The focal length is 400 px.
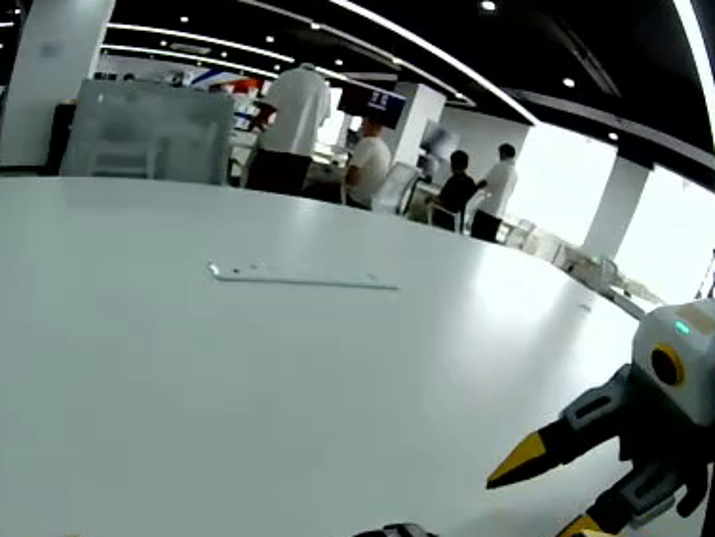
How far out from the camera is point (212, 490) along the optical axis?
0.187m

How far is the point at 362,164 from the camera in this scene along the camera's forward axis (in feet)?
10.510

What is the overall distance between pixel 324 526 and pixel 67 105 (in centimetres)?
537.8

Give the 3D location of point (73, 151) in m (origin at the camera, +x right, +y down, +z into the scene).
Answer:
(-0.833, -0.394, 0.954)

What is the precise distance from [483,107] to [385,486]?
303.14 inches

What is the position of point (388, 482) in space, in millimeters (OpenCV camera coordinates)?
(21, 136, 232)

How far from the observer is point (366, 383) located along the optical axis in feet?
1.082

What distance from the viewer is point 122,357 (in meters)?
0.263

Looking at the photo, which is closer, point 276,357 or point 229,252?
point 276,357

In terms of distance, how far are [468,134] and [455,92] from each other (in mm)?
851

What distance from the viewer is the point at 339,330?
40.3 centimetres

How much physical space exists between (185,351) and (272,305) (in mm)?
128

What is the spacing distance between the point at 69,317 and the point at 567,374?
58.5 centimetres

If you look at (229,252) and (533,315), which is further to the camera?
(533,315)

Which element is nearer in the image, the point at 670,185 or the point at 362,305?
the point at 362,305

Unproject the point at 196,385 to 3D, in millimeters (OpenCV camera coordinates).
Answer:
(-116, 81, 263)

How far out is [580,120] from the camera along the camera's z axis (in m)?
6.036

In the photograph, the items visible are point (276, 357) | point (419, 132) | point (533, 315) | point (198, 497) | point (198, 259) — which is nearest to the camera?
point (198, 497)

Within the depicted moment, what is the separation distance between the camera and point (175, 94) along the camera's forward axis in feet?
3.582

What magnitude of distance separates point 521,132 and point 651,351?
24.157 feet

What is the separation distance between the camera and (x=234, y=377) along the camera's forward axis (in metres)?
0.284

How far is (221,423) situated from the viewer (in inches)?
9.36

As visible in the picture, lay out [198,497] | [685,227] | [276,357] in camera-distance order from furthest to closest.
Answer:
[685,227], [276,357], [198,497]
